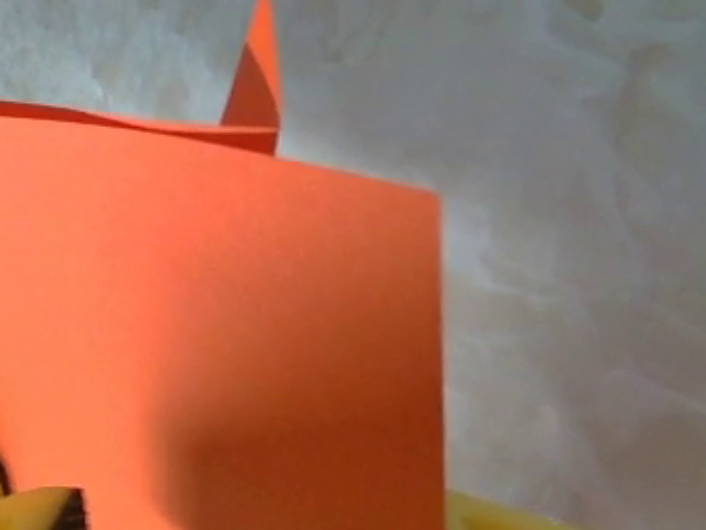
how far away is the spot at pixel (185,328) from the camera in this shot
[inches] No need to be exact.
about 3 inches
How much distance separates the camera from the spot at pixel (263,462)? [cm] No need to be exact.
about 8 centimetres
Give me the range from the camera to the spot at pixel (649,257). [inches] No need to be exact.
about 7 inches
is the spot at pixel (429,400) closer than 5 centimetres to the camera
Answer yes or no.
no
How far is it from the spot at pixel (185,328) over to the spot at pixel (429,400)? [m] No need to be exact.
about 0.03 metres
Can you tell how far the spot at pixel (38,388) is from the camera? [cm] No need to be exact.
about 10 centimetres
